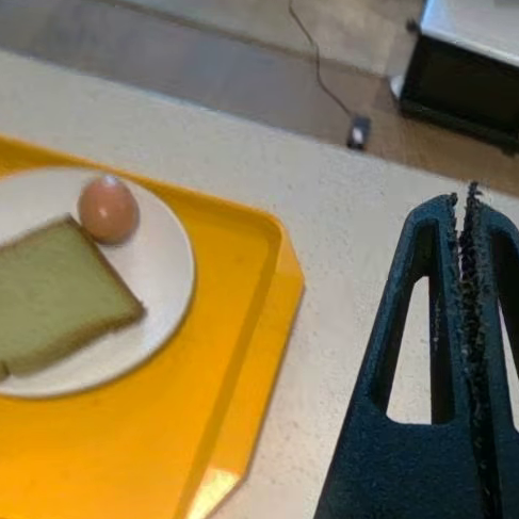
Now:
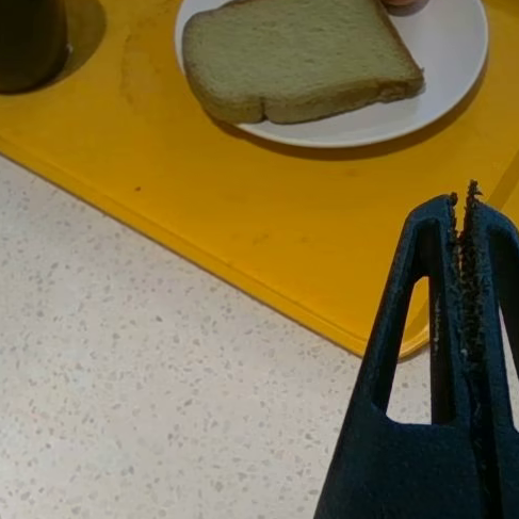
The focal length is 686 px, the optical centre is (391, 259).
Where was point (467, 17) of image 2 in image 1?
[171, 241]
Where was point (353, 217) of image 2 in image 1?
[105, 444]
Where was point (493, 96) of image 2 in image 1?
[206, 304]
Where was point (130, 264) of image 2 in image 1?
out of view
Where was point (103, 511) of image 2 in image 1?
out of view
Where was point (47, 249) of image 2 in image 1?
out of view
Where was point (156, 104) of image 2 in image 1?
out of view
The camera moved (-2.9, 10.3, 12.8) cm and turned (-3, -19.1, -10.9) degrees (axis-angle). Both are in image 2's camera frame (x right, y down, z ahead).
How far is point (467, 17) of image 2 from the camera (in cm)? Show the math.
Match in image 1: (171, 241)
Lens distortion: small
With the camera's turn undone = (171, 241) rotated by (3, 19.1, 10.9) degrees = (415, 188)
Disparity in y = 188 - 17 = 171 px
Pixels from centre = 188 - 259 = -71 px
Depth = (focal length * move down - pixels from centre * move ahead) / disparity = (686 * 10.3 - (-71) * 12.8) / 171 = (7065.8 - (-908.8)) / 171 = 7974.6 / 171 = 46.6 cm
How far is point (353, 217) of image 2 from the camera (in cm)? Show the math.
Match in image 1: (105, 444)
Lens distortion: small
With the camera's turn undone = (105, 444) rotated by (3, 19.1, 10.9) degrees = (326, 361)
Disparity in y = 361 - 217 = 144 px
Pixels from centre = 361 - 259 = 102 px
Depth = (focal length * move down - pixels from centre * move ahead) / disparity = (686 * 10.3 - 102 * 12.8) / 144 = (7065.8 - 1305.6) / 144 = 5760.2 / 144 = 40.0 cm
